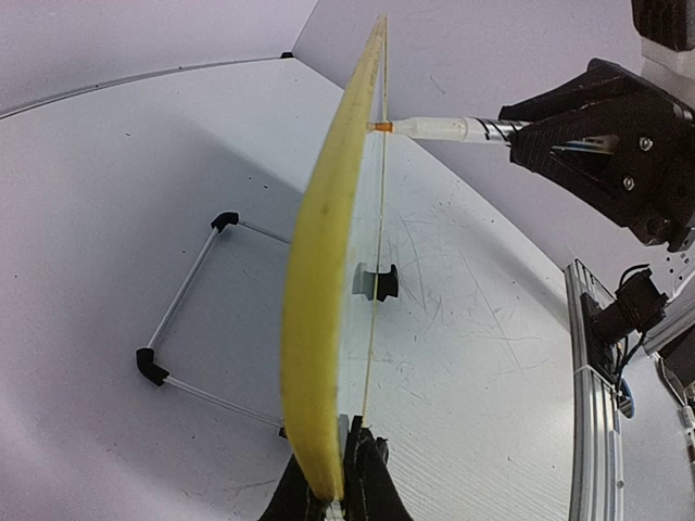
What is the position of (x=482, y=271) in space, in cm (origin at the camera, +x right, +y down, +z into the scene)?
(19.6, 2.5, 47.6)

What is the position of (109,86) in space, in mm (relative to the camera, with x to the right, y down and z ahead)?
(-301, -220, 387)

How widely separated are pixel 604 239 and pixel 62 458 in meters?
0.846

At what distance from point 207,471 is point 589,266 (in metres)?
0.769

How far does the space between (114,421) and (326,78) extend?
701 millimetres

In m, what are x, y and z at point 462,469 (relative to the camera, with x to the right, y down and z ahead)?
(0.103, 0.179, 0.260)

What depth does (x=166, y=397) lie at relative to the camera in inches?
7.90

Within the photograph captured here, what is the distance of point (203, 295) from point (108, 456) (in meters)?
0.136

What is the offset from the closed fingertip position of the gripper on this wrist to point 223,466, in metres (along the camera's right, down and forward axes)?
(-0.069, 0.076, 0.096)

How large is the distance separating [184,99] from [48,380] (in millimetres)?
377

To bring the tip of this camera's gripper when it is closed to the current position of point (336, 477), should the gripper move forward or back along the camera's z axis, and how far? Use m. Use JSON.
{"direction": "back", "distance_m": 0.036}

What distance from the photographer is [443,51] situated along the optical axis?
60.5 centimetres

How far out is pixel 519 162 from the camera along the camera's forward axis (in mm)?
140

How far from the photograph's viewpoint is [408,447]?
0.255m

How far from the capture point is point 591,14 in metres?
0.444

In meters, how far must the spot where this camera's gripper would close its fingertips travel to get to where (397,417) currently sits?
0.197

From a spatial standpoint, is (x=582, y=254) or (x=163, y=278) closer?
(x=163, y=278)

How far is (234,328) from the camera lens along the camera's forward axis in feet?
0.845

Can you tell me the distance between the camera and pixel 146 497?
155 mm

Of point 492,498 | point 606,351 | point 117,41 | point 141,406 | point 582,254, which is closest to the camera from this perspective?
point 141,406

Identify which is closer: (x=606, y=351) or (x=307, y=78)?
(x=606, y=351)

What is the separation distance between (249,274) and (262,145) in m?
0.198

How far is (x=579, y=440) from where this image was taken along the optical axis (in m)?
0.344

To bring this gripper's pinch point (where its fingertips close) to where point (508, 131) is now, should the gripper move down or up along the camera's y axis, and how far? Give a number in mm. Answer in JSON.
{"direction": "up", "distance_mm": 101}

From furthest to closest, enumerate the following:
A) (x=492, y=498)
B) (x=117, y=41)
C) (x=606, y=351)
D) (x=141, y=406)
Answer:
(x=606, y=351), (x=117, y=41), (x=492, y=498), (x=141, y=406)

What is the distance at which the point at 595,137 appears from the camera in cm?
12.9
